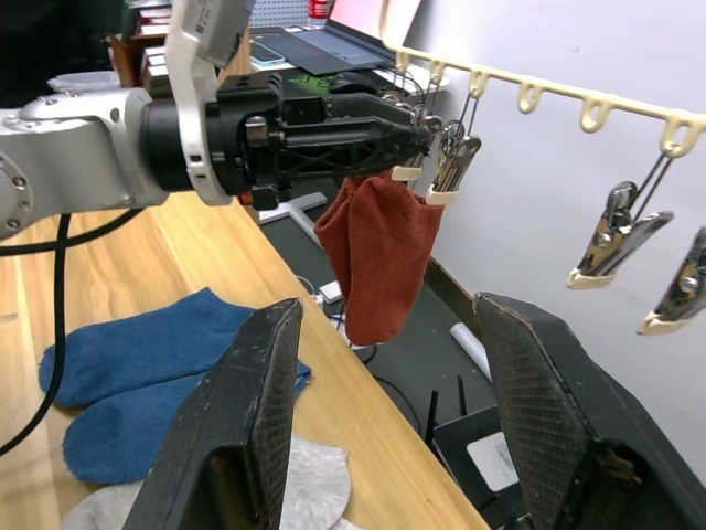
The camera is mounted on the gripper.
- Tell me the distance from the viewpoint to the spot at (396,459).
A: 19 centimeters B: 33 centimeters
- B
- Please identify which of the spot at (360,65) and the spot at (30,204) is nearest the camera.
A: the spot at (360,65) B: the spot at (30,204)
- B
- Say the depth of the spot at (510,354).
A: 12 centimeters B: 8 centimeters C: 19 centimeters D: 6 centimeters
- B
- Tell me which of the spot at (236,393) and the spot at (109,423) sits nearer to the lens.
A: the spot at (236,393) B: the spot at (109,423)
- A
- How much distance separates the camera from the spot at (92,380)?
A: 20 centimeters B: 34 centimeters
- B
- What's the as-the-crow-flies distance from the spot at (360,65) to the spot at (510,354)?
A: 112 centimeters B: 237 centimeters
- A
